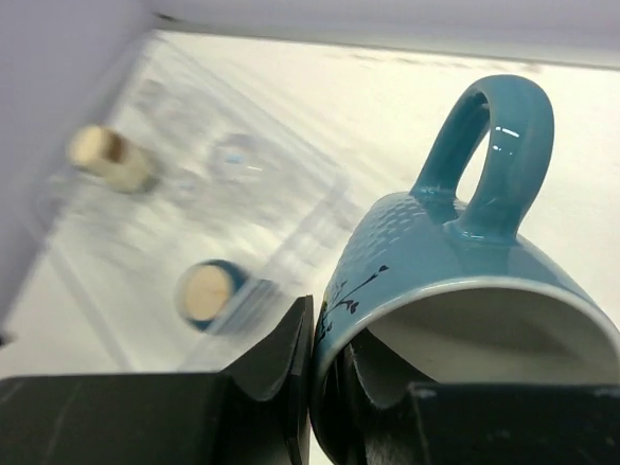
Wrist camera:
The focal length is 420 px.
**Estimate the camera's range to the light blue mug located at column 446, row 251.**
I'd say 10.8 centimetres.

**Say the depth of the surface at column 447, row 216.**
About 12.8 centimetres.

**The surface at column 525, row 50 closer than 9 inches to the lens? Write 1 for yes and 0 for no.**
0

